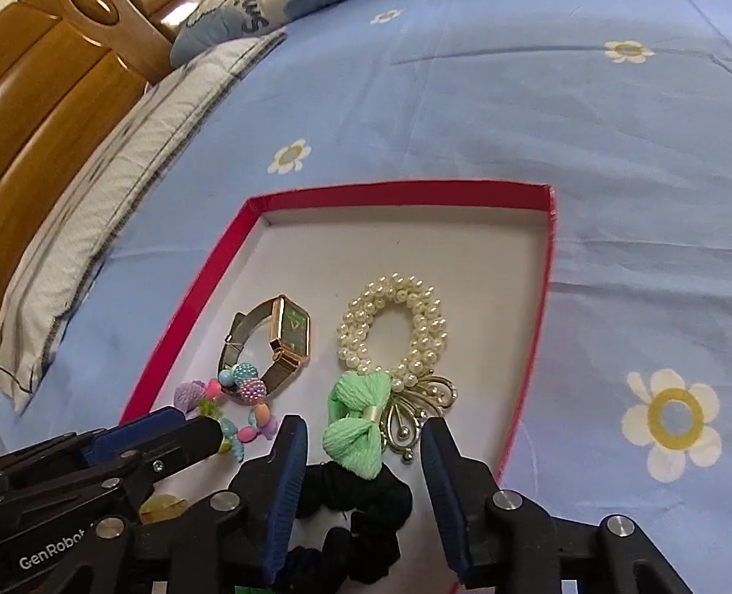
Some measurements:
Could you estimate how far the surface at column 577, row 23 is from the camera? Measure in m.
About 0.276 m

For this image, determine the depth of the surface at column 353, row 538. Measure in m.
About 0.123 m

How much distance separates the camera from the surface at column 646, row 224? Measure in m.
About 0.161 m

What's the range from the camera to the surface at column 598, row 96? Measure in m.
About 0.218 m

